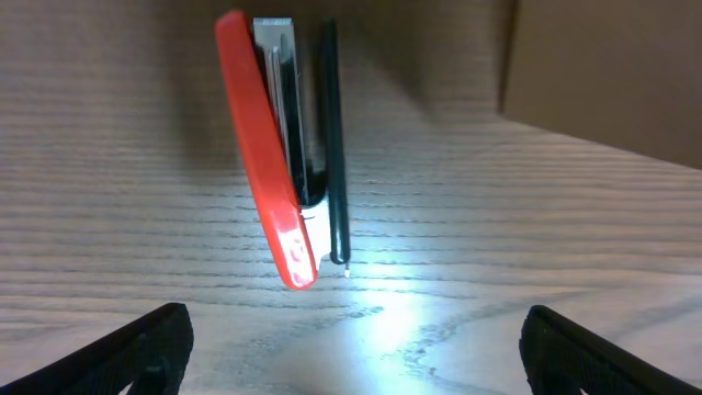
<question>Does pixel (229, 98) lie farther from the camera than pixel (547, 320)?</question>
<answer>yep</answer>
<question>What is the distance between the camera and pixel (148, 68)?</question>
<answer>13.2 cm</answer>
<question>does pixel (57, 112) sit closer to the lens than pixel (518, 259) does</question>
<answer>yep</answer>
<question>Pixel (207, 196): more than 40 cm from the lens or not?</question>
<answer>nope</answer>
<question>Let me know the depth of pixel (85, 86).</question>
<answer>13.2 cm</answer>
<question>Determine the distance from pixel (148, 68) to pixel (57, 112).</question>
<answer>3.9 cm</answer>
